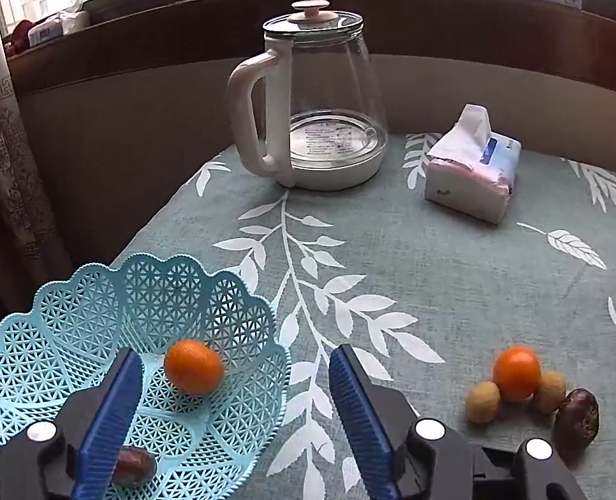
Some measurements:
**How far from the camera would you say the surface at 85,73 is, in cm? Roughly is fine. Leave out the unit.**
66

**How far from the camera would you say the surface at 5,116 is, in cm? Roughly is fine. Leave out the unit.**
66

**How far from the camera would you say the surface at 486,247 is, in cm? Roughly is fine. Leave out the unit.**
36

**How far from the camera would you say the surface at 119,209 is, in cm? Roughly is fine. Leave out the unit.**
87

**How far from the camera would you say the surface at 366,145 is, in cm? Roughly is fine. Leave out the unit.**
45

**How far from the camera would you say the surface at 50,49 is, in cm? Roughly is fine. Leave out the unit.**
64

